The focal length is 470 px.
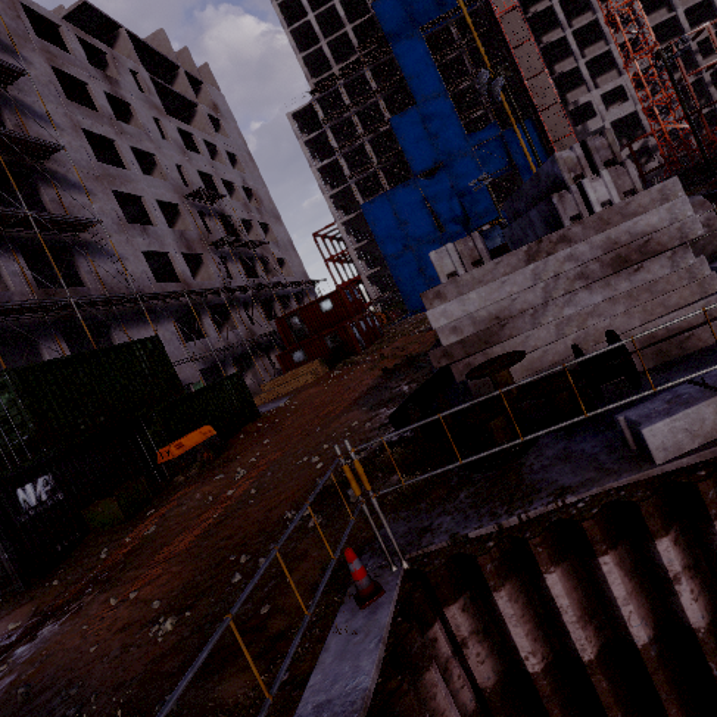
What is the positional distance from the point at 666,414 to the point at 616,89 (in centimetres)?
6974

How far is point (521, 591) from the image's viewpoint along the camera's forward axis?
4.47m

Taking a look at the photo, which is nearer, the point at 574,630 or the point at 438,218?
the point at 574,630

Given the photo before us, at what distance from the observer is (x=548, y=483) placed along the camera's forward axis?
195 inches

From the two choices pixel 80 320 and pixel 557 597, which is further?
pixel 80 320

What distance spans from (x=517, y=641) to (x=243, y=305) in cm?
3871

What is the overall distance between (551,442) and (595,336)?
2.02 m

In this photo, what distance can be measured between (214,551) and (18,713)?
274 centimetres

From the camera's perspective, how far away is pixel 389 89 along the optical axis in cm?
5883

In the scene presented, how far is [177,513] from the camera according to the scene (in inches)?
456

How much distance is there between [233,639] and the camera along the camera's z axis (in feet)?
16.9

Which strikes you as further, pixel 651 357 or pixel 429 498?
pixel 651 357

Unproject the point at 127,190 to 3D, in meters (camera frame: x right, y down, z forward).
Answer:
(-14.45, -10.69, 30.52)

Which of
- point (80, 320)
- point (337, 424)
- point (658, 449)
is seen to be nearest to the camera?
point (658, 449)

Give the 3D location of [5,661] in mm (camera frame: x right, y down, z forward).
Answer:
(-5311, 4572, 8016)

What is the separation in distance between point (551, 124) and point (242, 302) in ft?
139

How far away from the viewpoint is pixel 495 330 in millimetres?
7062

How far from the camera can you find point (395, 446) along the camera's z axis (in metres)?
8.30

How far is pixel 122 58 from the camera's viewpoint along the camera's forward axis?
3650 cm

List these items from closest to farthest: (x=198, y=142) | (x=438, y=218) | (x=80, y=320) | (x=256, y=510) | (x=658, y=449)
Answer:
1. (x=658, y=449)
2. (x=256, y=510)
3. (x=80, y=320)
4. (x=198, y=142)
5. (x=438, y=218)

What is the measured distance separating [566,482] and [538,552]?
906mm

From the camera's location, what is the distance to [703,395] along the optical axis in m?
4.32

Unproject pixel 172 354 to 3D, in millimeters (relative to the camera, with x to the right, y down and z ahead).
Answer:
(-10584, -352, 28406)
